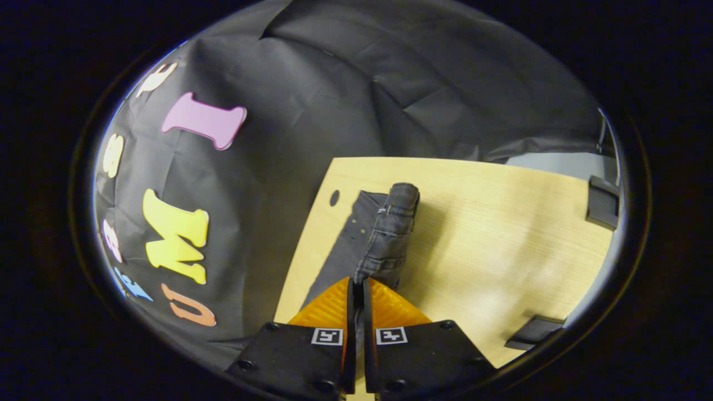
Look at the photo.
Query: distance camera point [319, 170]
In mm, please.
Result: about 701 mm
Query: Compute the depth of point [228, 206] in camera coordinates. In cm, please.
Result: about 50.3 cm
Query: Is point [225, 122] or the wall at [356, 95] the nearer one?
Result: point [225, 122]
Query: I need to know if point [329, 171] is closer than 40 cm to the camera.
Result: no
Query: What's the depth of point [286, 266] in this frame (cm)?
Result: about 69.6 cm
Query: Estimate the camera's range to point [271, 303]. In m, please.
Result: about 0.672 m
